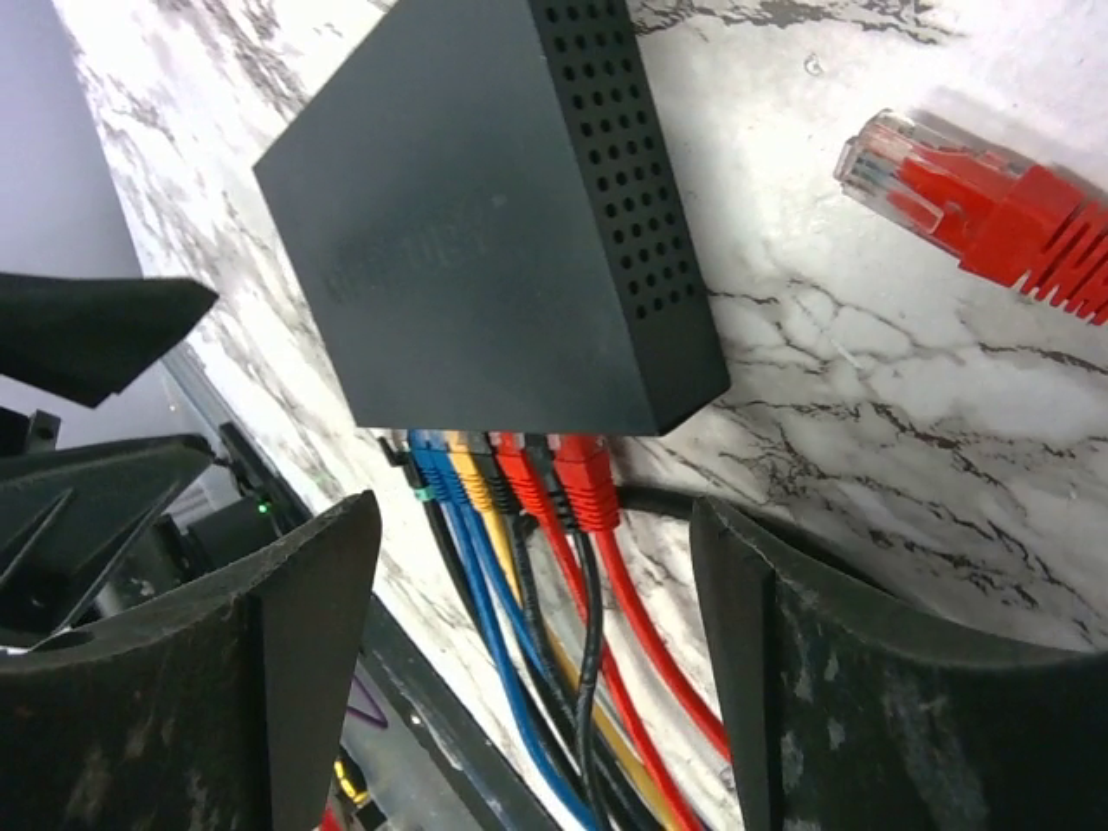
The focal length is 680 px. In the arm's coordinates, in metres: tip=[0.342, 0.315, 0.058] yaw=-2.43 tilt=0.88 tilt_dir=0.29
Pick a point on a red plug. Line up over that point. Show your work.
Red plug: pixel (1013, 224)
Going straight down, the gripper lands at: (658, 437)
Offset right in the image ≈ 0.066 m
Offset up in the image ≈ 0.069 m
Image right, in the arm's axes = (cos(yaw), sin(yaw)) = (cos(-2.43), sin(-2.43)) = (-0.757, -0.653)
Image up, in the arm's axes = (-sin(yaw), cos(yaw)) = (0.653, -0.757)
Move = offset right × image right + offset up × image up = 0.066 × (-0.757, -0.653) + 0.069 × (0.653, -0.757) = (-0.005, -0.095) m
Goal = tip + move = (0.342, 0.315) + (-0.005, -0.095) = (0.337, 0.220) m
Length of the move = √((-0.005)² + (-0.095)²) = 0.095 m
Lined up before moving (within 0.02 m)? 0.095 ≥ 0.02, so no
